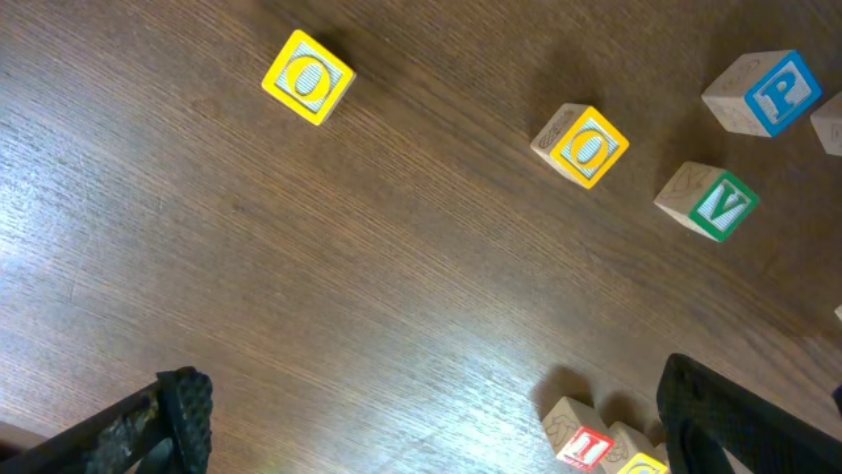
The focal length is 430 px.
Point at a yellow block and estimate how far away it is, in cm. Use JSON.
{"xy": [592, 146], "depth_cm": 21.3}
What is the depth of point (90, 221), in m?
0.233
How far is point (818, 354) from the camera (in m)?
0.308
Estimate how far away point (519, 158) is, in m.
0.243
